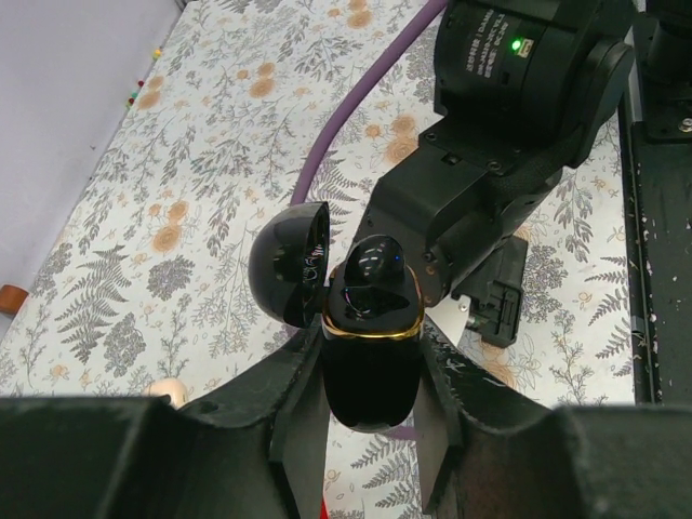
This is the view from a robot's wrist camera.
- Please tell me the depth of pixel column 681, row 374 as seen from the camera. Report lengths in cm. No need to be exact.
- Around 35 cm.
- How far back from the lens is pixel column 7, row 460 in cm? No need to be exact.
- Around 3 cm.
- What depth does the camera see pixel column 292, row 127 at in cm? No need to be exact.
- Around 63 cm.
